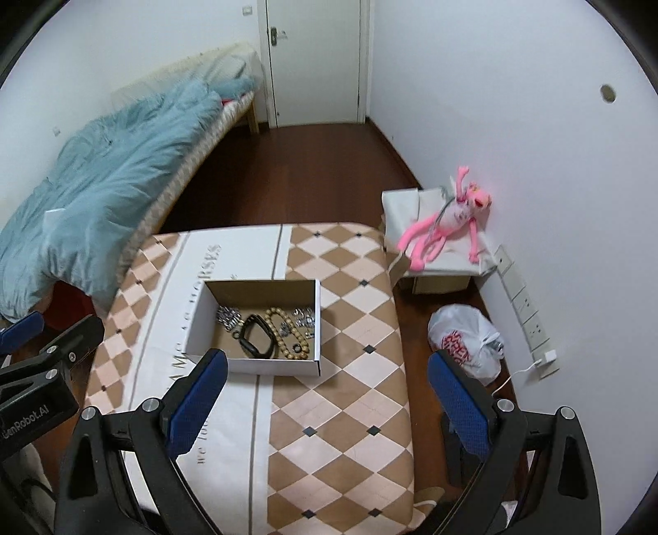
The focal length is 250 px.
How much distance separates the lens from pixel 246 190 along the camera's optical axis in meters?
1.414

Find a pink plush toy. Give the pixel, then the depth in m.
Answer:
(448, 222), 0.810 m

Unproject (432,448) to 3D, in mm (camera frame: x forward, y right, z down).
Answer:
(600, 320, 514)

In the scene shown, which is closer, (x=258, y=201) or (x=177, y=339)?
(x=177, y=339)

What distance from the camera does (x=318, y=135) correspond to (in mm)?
1934

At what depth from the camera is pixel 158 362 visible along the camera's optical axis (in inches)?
13.35

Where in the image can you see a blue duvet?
(82,198)

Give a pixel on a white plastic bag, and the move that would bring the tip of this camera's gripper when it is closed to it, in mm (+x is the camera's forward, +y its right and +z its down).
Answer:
[465, 342], offset (497, 389, 139)

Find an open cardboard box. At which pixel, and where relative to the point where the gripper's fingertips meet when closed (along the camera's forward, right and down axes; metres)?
(317, 329), offset (0.176, -0.013, 0.024)

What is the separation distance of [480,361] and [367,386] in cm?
49.3

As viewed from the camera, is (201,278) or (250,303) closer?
(250,303)

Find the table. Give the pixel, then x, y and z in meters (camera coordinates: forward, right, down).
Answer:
[350,391], at (0.324, 0.032, 0.153)

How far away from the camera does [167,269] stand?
461mm

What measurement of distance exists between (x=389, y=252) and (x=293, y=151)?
1.540 meters

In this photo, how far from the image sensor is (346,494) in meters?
0.235

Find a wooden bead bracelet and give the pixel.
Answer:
[288, 333]

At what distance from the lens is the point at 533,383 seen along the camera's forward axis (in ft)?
1.712

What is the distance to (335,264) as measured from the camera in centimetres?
46.1

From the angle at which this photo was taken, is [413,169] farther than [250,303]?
Yes

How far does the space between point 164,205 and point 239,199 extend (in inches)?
28.30

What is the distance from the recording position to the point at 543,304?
0.507 meters

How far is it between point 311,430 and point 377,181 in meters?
1.450

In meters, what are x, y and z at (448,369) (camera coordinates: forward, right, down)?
(0.091, 0.049, 0.037)
